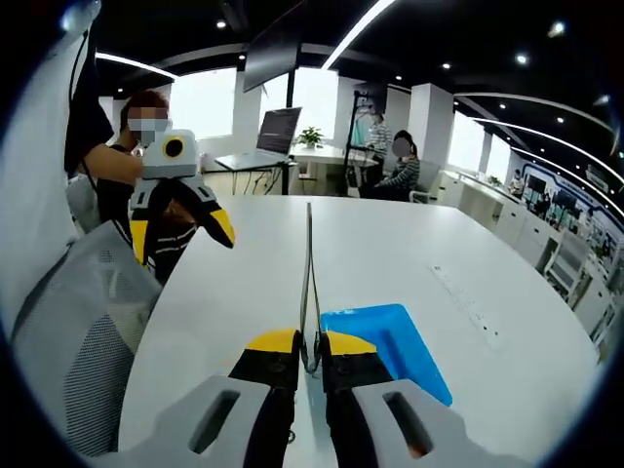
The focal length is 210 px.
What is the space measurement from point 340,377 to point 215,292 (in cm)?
31.4

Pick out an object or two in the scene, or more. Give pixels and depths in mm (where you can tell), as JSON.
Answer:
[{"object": "tweezers", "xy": [307, 274]}, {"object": "container", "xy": [385, 345], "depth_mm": 255}]

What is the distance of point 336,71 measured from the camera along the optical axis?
11.006 feet

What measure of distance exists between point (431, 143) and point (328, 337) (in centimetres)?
449.3

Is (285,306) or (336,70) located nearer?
(285,306)

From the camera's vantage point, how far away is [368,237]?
54.3 cm

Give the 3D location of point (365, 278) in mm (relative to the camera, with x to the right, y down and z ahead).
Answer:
(103, 79, 393)

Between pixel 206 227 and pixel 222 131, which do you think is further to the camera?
pixel 222 131

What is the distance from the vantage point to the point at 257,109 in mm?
3655

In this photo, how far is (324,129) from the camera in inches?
156.30

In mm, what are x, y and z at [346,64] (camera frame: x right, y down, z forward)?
(701, -3608, 3119)

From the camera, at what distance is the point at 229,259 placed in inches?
15.89

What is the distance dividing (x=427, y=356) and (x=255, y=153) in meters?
1.06

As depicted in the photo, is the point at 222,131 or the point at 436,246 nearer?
the point at 436,246

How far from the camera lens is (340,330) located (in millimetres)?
259

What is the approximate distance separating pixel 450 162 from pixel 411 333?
17.758 ft

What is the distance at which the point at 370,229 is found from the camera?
23.26 inches

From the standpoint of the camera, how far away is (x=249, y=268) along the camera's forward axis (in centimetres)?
38.7
